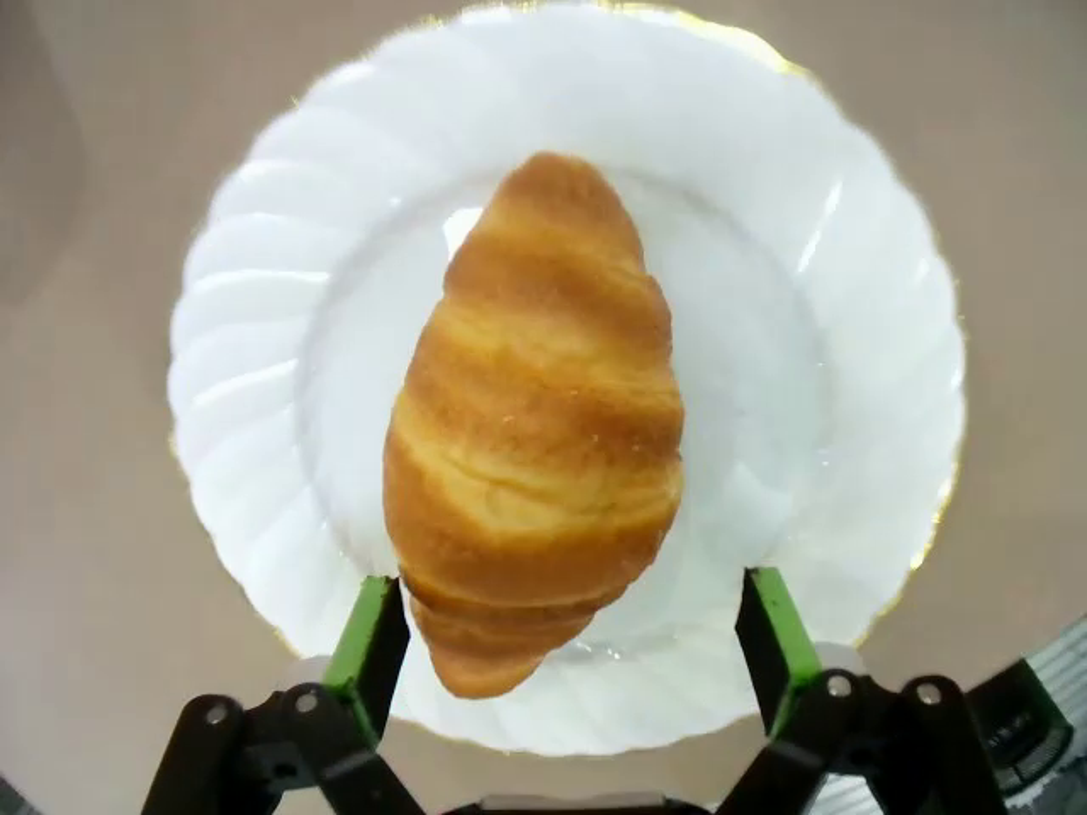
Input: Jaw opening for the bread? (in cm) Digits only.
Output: 6.3
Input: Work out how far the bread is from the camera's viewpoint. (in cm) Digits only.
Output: 11.6
